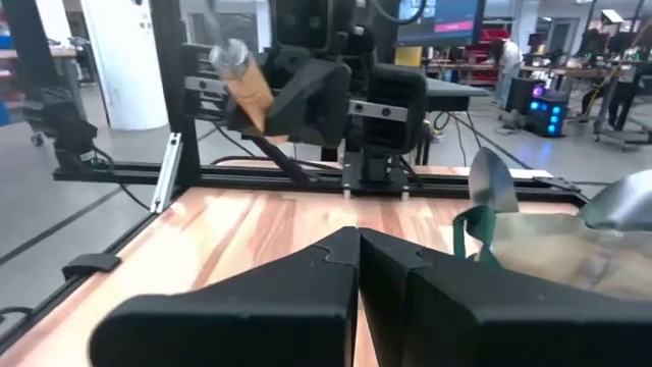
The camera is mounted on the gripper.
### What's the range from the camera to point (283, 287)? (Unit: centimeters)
4.8

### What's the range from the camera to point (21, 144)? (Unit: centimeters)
327.5

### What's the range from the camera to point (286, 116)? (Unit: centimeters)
18.6

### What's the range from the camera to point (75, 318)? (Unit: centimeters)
33.6

